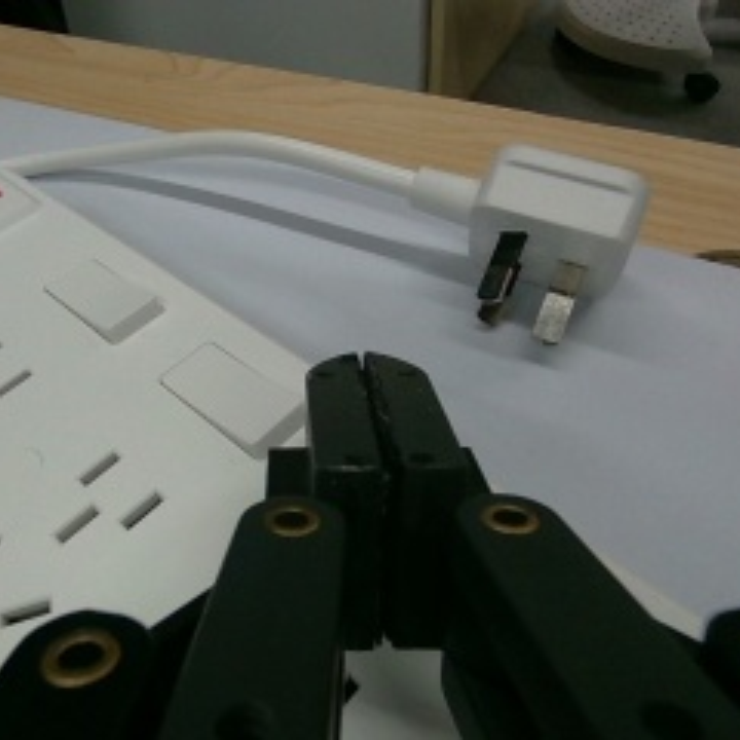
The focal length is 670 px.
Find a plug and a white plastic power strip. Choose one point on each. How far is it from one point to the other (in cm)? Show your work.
Plug: at (553, 211), depth ≈ 14.4 cm
White plastic power strip: at (16, 408), depth ≈ 13.0 cm
Difference across the image ≈ 11.7 cm
Depth difference = 14.4 - 13.0 = 1.4 cm
Straight-line distance = sqrt(difference across the image^2 + depth difference^2) = sqrt(11.7^2 + 1.4^2) = 11.8 cm
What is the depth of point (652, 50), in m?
1.42
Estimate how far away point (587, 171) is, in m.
0.14
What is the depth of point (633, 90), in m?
1.48
